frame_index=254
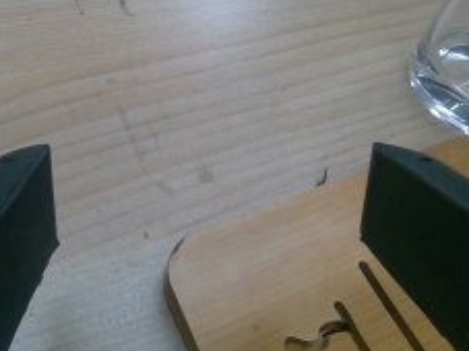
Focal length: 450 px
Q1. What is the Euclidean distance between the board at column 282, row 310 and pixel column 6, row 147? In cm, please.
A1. About 11 centimetres.

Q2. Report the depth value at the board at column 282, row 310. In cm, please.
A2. About 13 centimetres.

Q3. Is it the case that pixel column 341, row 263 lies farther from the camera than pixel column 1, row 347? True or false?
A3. True.

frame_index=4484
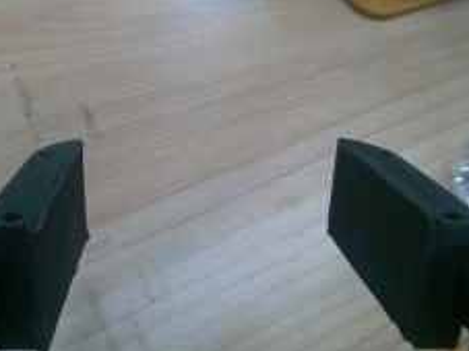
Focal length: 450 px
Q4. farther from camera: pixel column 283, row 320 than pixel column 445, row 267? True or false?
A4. True.

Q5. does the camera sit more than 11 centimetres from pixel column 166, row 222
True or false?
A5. True.

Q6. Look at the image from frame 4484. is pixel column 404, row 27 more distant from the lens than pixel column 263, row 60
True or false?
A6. True.

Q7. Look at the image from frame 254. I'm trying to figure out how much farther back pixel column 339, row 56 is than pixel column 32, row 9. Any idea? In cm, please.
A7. About 3 centimetres.

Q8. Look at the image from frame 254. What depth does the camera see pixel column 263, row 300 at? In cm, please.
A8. About 13 centimetres.

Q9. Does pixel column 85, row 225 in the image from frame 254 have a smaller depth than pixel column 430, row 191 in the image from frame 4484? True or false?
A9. False.

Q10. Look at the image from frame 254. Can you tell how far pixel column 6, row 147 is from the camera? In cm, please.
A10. About 15 centimetres.

